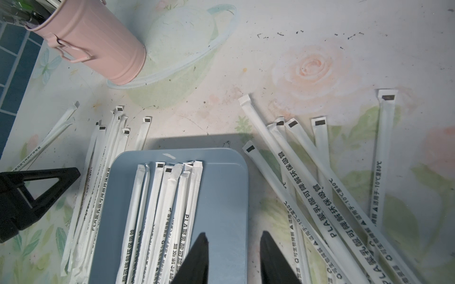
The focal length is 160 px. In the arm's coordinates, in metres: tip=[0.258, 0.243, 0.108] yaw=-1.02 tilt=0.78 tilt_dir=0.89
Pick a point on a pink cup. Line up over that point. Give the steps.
Pink cup: pixel (83, 30)
Spot straight below the gripper: (257, 216)
Offset right in the image ≈ -0.214 m
Offset up in the image ≈ 0.223 m
Image right, in the arm's axes = (cos(yaw), sin(yaw)) = (cos(-1.02), sin(-1.02)) = (0.523, -0.852)
Image up, in the arm's axes = (-sin(yaw), cos(yaw)) = (0.852, 0.523)
Move = offset right × image right + offset up × image up = -0.214 × (0.523, -0.852) + 0.223 × (0.852, 0.523) = (0.078, 0.299) m
Goal = tip + move = (0.258, 0.243) + (0.078, 0.299) = (0.336, 0.542) m
Length of the move = √(0.078² + 0.299²) = 0.309 m
Already lined up (within 0.02 m)? 0.309 ≥ 0.02, so no
